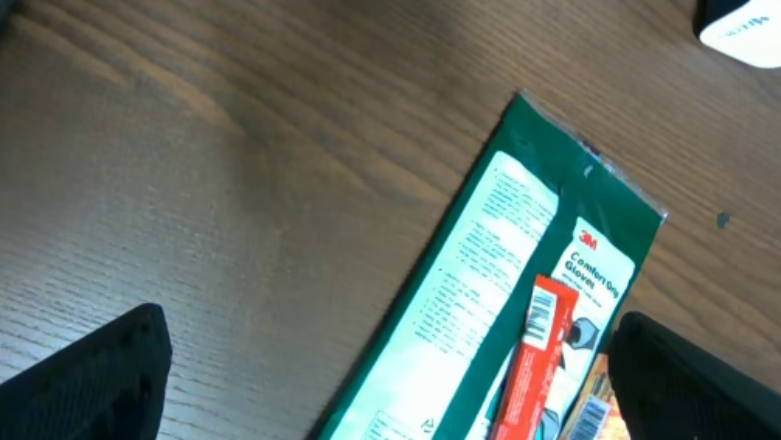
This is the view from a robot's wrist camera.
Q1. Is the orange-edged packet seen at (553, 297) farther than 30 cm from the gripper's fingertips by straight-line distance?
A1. no

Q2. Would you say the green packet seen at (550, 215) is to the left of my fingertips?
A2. no

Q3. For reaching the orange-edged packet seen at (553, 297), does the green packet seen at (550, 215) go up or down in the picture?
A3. down

